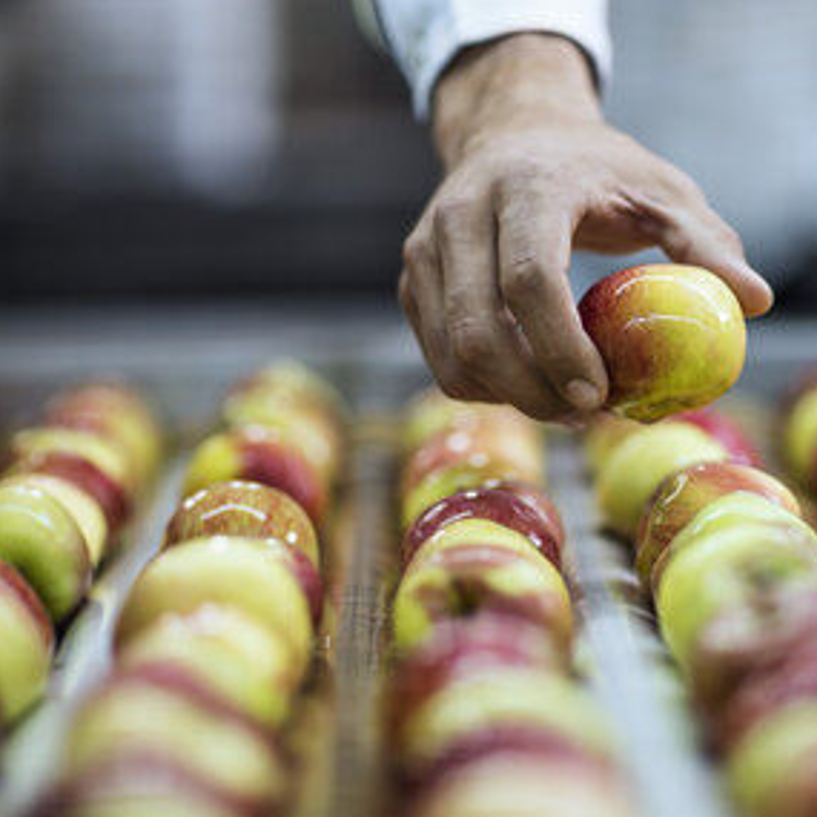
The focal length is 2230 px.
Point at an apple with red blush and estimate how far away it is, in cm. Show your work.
Position in the image: (663, 339)
Edge pixels: (589, 290), (735, 379)
Span in pixels = √((735 − 589)² + (379 − 290)²) = 171 px
Real span ≈ 7.5 cm
Depth = focal length × real span / span in pixels = 2230 × 7.5 / 171 = 97.8 cm
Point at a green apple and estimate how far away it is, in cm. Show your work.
Position in the image: (176, 738)
Edge pixels: (78, 709), (285, 769)
Span in pixels = √((285 − 78)² + (769 − 709)²) = 216 px
Real span ≈ 7.3 cm
Depth = focal length × real span / span in pixels = 2230 × 7.3 / 216 = 75.4 cm
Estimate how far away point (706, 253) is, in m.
1.017
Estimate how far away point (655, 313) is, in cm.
97.2
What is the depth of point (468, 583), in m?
0.877
